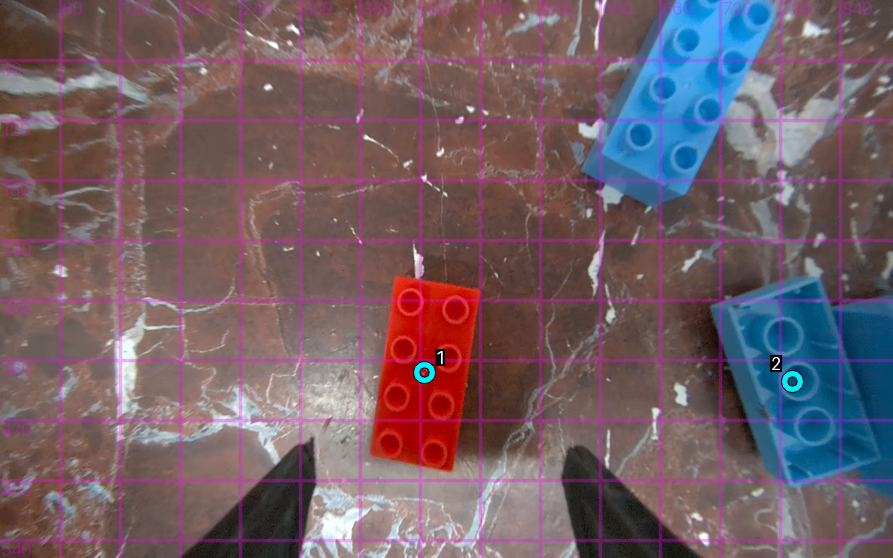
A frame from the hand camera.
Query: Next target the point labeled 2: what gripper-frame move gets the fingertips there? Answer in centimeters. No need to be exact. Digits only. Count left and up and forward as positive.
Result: -13, 0, 2
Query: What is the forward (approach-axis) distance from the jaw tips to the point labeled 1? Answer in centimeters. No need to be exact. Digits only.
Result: 3
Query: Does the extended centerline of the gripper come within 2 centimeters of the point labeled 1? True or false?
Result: true
